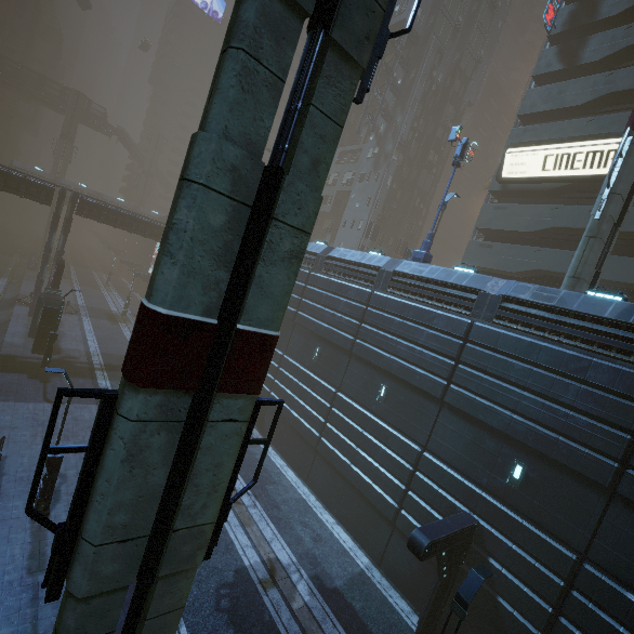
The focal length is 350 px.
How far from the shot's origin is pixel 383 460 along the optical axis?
16.3m

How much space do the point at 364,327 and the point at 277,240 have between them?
14.0 m

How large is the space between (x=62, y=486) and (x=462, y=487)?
16.3 m

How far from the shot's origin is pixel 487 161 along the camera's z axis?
76651 millimetres

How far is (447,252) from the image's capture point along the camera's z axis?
256 ft

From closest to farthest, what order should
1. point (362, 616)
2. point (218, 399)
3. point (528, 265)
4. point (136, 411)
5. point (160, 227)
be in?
point (136, 411), point (218, 399), point (362, 616), point (528, 265), point (160, 227)

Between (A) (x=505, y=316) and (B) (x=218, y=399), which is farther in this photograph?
(A) (x=505, y=316)

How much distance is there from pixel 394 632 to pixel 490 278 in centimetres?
1449

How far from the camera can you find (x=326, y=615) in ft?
41.0

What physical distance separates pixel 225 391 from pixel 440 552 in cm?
1026

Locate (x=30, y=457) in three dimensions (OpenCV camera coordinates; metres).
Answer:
(-12.64, 6.20, 15.32)

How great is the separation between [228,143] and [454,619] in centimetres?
1721

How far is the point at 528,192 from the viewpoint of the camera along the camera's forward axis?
83.4 feet

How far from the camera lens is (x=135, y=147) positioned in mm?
72633

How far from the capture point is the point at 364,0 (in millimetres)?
5216

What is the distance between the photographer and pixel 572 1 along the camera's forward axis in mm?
26429

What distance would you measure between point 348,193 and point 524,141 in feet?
76.3

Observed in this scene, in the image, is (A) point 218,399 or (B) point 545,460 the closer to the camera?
(A) point 218,399

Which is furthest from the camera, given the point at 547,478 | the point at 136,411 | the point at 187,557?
the point at 547,478

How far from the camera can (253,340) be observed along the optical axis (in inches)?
222

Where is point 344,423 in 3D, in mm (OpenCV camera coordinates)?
(1494, 5770, 18598)

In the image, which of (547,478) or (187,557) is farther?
(547,478)

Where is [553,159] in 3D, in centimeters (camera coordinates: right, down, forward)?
(1624, -1079, 2381)
